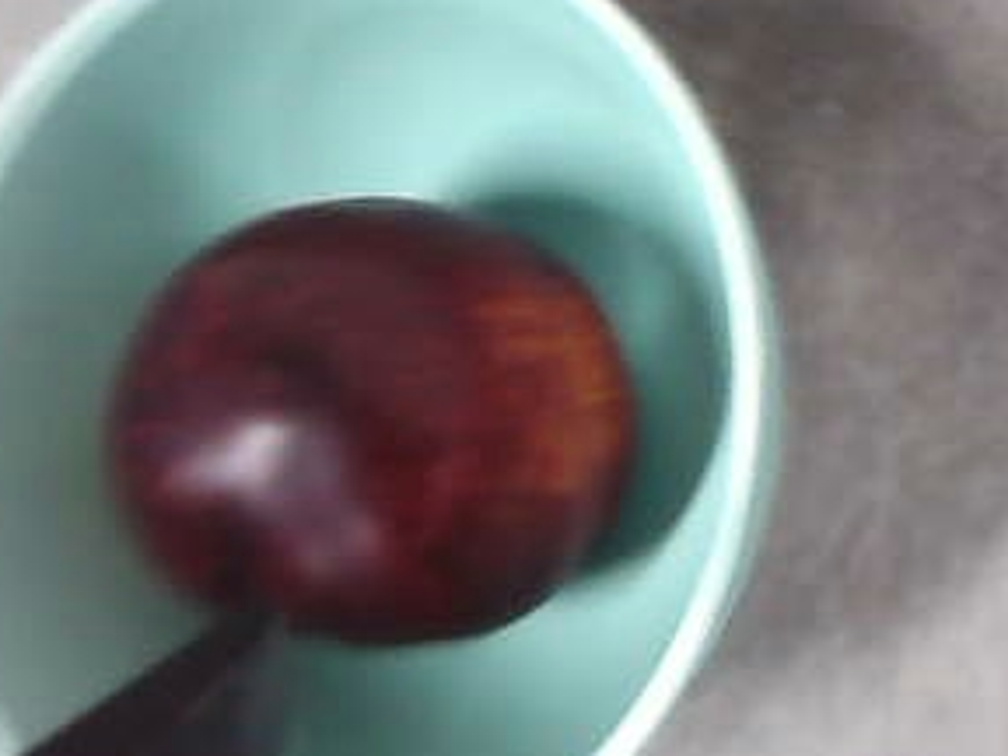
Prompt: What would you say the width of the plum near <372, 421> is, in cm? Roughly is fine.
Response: Around 6 cm.

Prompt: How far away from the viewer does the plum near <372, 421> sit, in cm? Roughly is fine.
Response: Around 18 cm.

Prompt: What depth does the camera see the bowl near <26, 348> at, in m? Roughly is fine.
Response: Around 0.21 m.

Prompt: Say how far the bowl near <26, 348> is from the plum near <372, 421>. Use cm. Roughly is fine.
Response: Around 6 cm.

